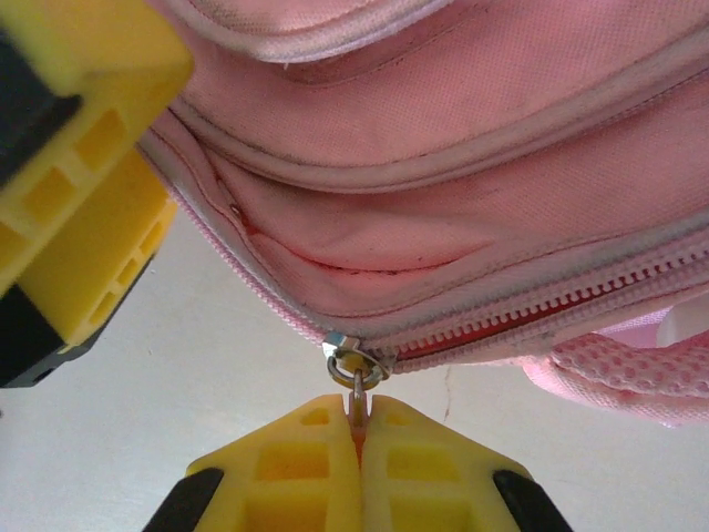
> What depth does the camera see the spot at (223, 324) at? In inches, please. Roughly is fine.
7
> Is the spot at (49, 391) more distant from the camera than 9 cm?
yes
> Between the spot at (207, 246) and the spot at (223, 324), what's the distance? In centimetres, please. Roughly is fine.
3
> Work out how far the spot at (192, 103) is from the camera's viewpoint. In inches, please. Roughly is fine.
5
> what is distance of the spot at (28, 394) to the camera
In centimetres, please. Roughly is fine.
21
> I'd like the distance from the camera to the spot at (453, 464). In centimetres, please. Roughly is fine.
7
